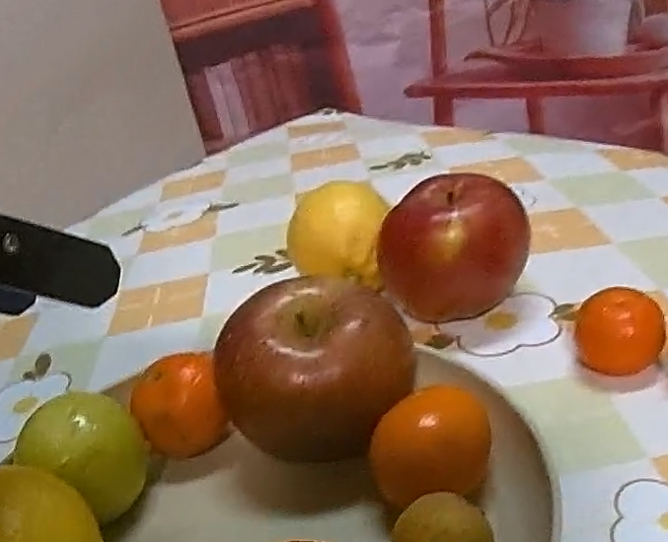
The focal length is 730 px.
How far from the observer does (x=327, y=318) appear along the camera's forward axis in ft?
0.76

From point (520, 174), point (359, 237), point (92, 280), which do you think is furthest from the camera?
point (520, 174)

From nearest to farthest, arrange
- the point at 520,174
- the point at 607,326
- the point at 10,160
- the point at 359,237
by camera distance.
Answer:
the point at 607,326 → the point at 359,237 → the point at 520,174 → the point at 10,160

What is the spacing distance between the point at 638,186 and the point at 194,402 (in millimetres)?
325

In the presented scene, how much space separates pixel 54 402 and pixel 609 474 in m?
0.19

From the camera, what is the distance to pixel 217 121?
96.0cm

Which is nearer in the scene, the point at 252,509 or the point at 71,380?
the point at 252,509

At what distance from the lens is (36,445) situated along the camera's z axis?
0.23m

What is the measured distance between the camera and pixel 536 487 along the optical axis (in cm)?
19.4

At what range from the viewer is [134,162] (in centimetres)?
128.8

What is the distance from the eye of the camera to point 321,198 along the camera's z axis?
36.0 centimetres

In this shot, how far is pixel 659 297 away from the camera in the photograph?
1.042 ft

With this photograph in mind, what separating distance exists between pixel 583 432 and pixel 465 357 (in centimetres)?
6.9

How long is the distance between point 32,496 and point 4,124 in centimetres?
123.1

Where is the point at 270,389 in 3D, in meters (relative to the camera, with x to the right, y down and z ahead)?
(-0.019, 0.036, 0.223)

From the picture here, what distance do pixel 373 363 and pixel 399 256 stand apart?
0.09m

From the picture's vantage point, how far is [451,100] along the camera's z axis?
96.5cm

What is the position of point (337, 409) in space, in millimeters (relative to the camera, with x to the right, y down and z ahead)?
(1, 42, 221)

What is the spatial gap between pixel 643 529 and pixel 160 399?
167 millimetres

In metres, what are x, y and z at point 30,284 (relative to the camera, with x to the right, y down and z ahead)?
(-0.081, 0.001, 0.186)

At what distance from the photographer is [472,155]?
0.55 metres

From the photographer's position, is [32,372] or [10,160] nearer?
[32,372]

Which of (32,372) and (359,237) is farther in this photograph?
(32,372)
